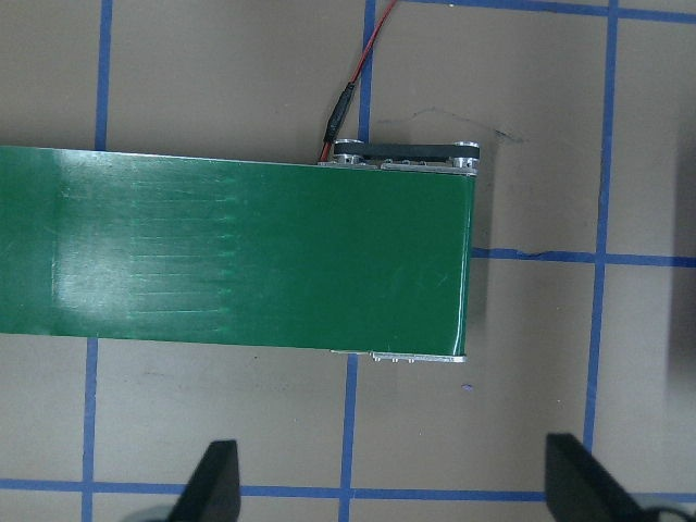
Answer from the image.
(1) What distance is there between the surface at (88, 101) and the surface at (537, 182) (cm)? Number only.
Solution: 42.7
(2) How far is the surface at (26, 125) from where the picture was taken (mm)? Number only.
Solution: 457
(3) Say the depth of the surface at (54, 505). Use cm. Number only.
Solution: 47.2
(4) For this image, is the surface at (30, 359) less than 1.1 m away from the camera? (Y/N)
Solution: Y.
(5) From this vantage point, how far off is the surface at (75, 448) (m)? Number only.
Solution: 0.471
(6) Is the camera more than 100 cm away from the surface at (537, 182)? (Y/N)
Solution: N.
